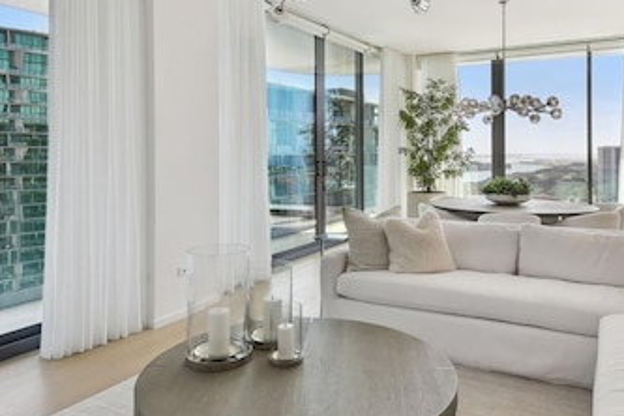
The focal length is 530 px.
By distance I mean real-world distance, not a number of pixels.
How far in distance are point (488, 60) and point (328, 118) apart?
3099 mm

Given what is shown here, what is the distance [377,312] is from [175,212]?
1.67m

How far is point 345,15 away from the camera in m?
5.93

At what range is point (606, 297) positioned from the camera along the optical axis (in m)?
2.98

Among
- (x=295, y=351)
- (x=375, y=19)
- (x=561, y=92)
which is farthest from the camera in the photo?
(x=561, y=92)

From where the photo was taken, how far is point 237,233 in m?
4.96

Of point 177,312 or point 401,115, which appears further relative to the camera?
point 401,115

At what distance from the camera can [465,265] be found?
3.68 metres

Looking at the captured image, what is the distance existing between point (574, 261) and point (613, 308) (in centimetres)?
53

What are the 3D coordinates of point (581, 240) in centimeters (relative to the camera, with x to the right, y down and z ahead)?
(170, 19, 335)

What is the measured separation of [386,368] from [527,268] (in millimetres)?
1725

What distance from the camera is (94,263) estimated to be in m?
3.56

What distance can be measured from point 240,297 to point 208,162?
2257 millimetres

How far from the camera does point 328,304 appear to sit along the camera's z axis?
370 cm

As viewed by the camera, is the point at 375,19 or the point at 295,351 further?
the point at 375,19

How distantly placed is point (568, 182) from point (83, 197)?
6633mm

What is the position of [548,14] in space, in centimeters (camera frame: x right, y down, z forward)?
(266, -219, 571)

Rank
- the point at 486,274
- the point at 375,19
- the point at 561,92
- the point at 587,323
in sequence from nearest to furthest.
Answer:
the point at 587,323 → the point at 486,274 → the point at 375,19 → the point at 561,92

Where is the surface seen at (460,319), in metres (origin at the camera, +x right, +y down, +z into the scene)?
(0.87, 0.64, 3.20)

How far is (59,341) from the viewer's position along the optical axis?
136 inches

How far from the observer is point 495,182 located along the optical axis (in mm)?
5340

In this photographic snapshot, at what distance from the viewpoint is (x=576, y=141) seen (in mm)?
7421

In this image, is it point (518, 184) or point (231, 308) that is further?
point (518, 184)
